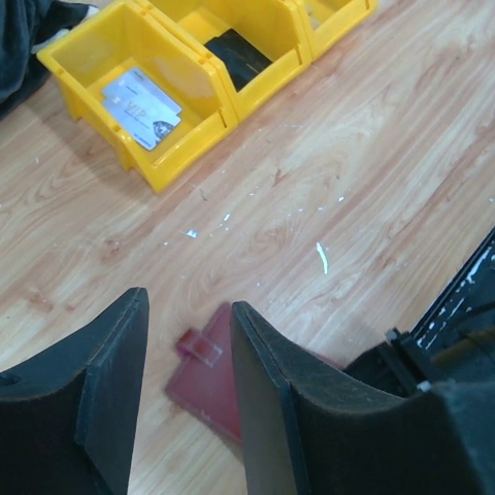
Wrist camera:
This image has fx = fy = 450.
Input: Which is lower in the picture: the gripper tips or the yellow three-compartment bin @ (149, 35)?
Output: the gripper tips
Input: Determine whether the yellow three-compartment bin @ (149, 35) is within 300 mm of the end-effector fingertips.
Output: no
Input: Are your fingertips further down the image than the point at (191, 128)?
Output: yes
